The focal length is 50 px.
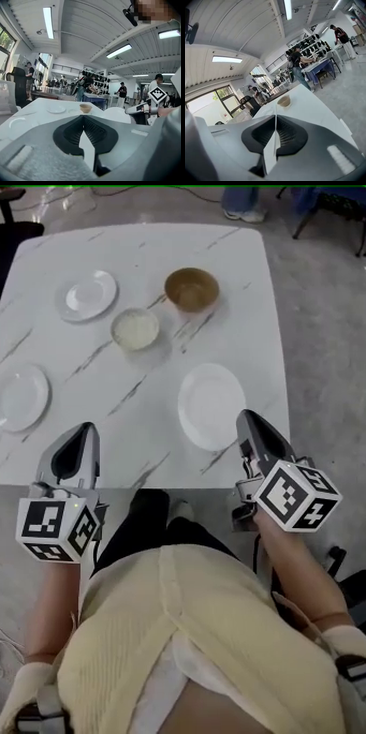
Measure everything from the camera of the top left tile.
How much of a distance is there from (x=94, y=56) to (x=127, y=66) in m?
2.164

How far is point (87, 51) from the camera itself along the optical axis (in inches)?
97.58

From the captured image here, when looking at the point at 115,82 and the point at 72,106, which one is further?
the point at 115,82

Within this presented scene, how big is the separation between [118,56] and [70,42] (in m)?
2.531

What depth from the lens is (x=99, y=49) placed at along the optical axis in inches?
88.43

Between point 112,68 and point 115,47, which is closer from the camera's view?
point 115,47

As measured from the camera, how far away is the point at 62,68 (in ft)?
13.470

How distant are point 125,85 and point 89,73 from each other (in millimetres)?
4542

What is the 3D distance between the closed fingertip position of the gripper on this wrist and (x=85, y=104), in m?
0.411

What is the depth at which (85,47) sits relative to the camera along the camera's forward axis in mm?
2200

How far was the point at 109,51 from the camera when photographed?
7.470 feet

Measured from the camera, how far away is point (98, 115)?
42.8cm

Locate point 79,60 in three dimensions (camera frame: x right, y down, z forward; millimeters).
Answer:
(-689, -1928, 3057)

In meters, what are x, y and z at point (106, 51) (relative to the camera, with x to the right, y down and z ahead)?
(0.851, -1.916, 2.284)

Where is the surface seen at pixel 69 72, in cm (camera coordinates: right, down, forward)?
(-188.8, -161.2, 438.3)

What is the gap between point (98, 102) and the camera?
2.285 metres

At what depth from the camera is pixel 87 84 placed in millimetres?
1698

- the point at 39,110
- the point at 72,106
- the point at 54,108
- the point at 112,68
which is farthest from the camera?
the point at 112,68

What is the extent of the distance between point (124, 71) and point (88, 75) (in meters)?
3.553

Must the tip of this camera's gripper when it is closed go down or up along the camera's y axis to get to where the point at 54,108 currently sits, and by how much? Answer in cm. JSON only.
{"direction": "down", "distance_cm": 10.0}

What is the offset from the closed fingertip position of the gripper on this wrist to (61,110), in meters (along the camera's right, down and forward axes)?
(-0.218, 0.109, 0.260)

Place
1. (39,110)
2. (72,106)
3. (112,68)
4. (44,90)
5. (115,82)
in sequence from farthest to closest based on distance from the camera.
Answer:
(115,82) > (112,68) > (44,90) > (72,106) > (39,110)

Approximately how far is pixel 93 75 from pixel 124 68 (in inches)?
108.63

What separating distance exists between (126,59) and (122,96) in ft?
7.193

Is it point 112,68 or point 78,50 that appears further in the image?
point 112,68

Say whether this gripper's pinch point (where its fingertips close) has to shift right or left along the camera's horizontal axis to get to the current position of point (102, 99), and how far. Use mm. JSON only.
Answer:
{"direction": "right", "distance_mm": 462}

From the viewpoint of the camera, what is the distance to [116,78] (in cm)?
497.0
